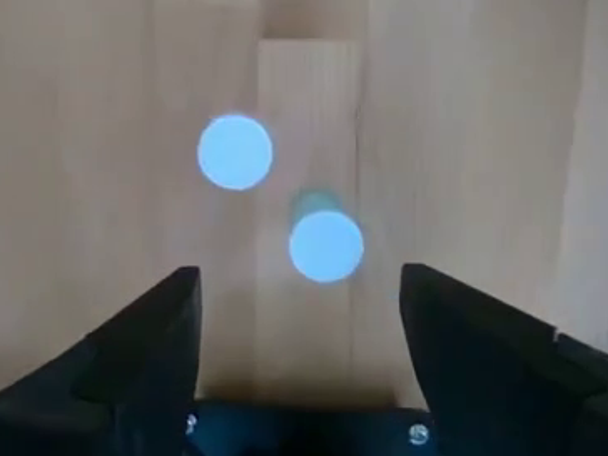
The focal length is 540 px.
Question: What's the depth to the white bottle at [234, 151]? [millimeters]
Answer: 185

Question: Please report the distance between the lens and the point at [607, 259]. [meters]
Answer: 0.264

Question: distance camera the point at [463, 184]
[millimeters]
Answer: 254

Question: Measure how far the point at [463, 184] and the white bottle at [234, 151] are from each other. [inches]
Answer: 4.7

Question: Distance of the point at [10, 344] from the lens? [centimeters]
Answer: 26.5

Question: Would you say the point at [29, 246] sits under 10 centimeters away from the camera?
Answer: no

